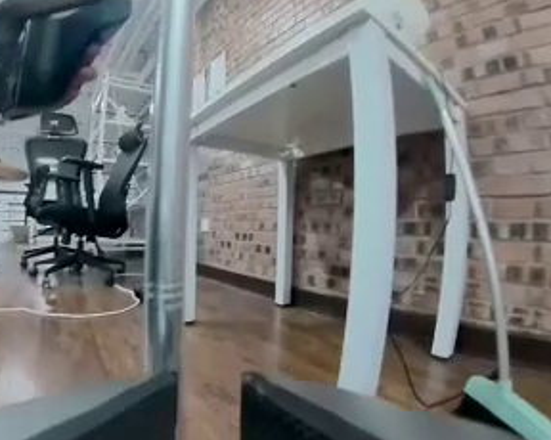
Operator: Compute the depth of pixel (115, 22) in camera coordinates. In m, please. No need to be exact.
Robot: approx. 0.16 m
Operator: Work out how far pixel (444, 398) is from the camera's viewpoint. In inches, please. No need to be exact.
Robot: approx. 22 in
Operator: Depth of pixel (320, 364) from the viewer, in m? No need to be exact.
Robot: approx. 0.75 m
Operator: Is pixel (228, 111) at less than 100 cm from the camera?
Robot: yes
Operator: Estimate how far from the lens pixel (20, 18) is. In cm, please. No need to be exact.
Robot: approx. 12 cm
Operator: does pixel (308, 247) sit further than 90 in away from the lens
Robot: no
